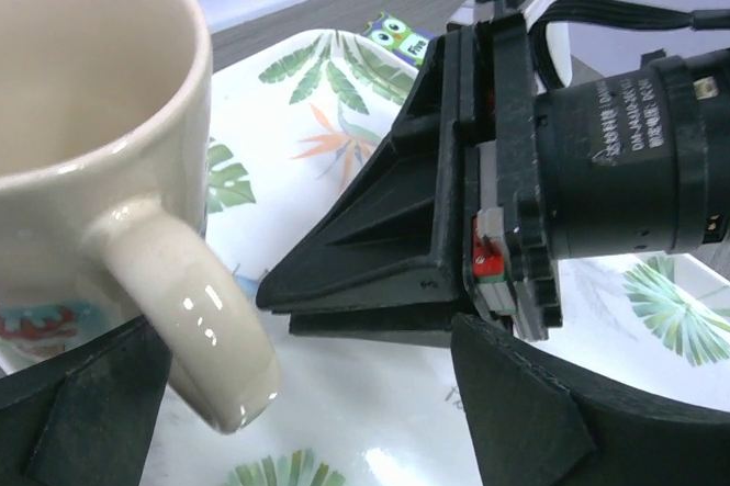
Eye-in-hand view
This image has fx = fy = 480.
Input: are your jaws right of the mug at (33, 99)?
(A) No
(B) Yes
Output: B
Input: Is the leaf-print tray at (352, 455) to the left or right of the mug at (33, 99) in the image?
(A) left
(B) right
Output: B
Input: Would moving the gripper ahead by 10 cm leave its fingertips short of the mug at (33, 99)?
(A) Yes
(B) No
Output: B
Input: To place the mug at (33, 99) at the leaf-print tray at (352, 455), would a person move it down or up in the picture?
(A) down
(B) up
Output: A
